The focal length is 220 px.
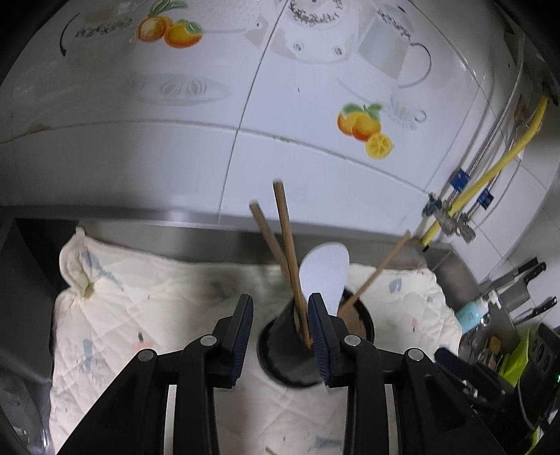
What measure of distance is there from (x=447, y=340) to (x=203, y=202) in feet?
1.890

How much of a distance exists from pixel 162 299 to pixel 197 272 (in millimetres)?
65

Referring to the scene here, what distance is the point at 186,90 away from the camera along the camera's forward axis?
0.148m

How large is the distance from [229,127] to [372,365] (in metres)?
0.217

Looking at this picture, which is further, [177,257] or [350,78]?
[177,257]

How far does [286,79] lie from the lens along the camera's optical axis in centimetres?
16.3

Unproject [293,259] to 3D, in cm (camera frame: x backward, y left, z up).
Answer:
(-17.4, -1.0, -1.3)

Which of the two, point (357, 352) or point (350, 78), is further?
point (350, 78)

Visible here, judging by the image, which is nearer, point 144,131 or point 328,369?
point 328,369

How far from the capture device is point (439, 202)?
333mm

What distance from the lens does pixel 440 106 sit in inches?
7.82

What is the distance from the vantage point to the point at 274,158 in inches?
8.93

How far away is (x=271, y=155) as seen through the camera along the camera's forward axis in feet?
0.730

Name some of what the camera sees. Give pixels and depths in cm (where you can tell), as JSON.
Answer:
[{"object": "black utensil holder", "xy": [286, 353], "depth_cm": 19.9}, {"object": "blue bottle", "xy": [470, 313]}, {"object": "white rice paddle", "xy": [325, 273], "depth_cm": 22.2}, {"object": "cream quilted cloth", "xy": [146, 307], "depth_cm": 24.1}]

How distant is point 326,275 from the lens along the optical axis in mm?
223

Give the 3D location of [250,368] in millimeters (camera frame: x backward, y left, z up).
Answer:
(-239, 39, -159)

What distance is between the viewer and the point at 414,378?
0.052 m

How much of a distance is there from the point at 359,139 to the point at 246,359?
1.011ft
